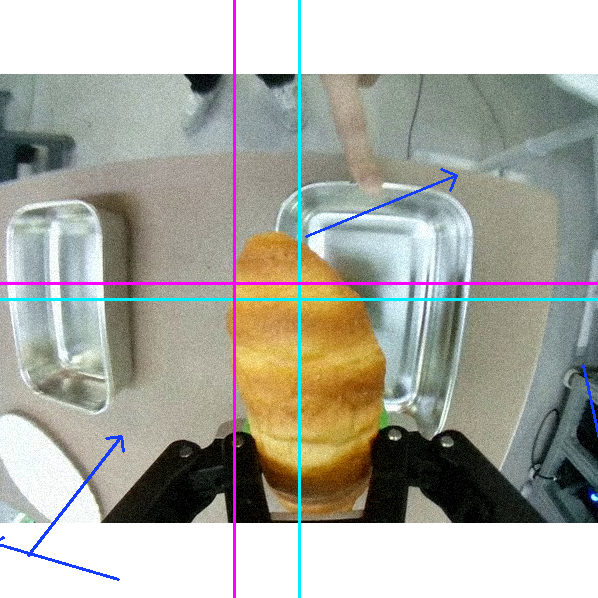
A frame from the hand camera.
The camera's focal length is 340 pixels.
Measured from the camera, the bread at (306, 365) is 9.7 centimeters away.
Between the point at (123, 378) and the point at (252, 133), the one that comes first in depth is the point at (123, 378).
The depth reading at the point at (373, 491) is 8.2 centimeters.
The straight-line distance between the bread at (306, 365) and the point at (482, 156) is 124.1 centimeters.
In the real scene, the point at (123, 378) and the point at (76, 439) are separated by 16.6 centimeters, point to point.
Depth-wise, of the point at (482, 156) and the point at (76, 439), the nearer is the point at (76, 439).
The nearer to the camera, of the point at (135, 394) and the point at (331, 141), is the point at (135, 394).
